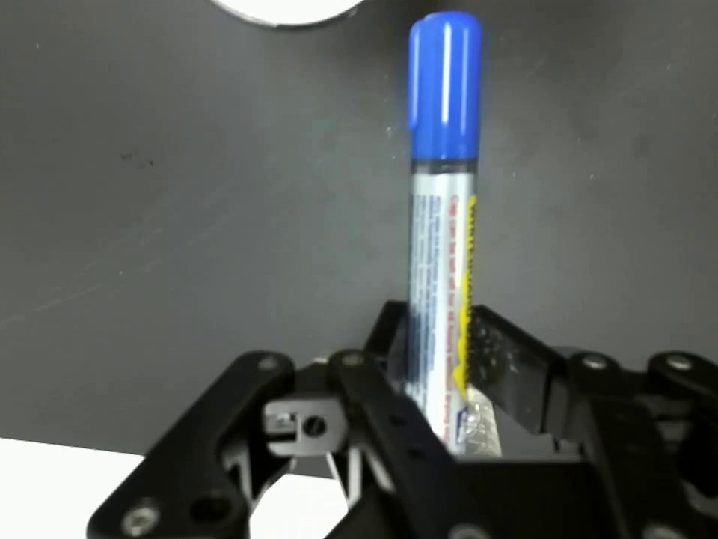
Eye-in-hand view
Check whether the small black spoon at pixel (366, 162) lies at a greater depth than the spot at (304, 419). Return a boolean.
not in view
What is the depth value of the spot at (38, 414)? Round it.
46 cm
